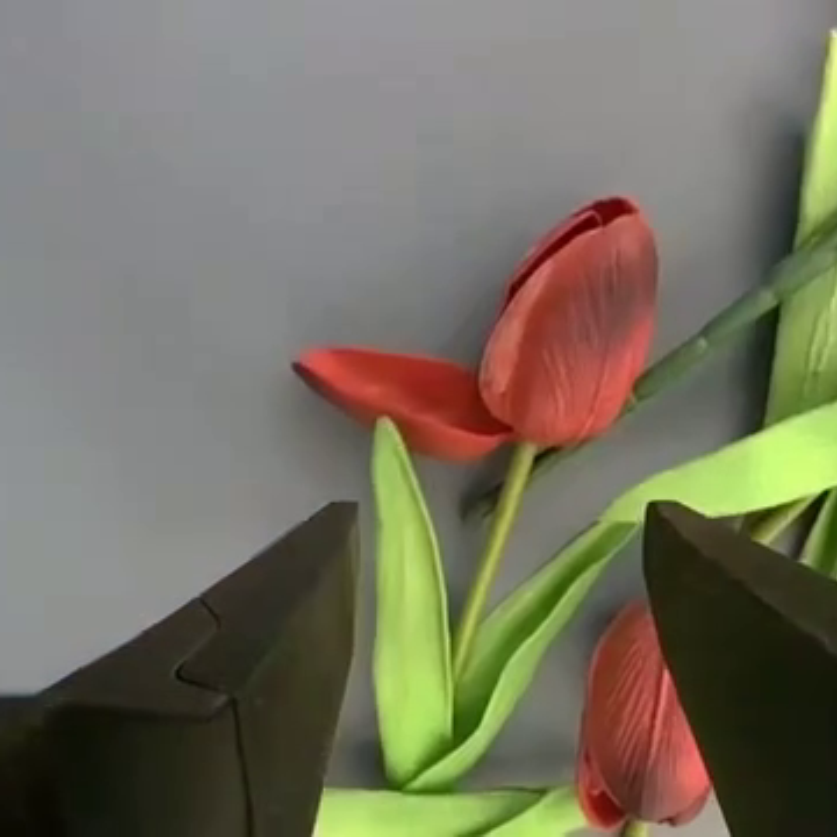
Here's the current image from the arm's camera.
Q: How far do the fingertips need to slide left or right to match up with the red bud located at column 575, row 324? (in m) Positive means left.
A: -0.012
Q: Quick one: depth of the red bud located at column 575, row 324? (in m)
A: 0.137
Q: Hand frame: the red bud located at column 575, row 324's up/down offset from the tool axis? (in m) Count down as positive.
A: -0.022
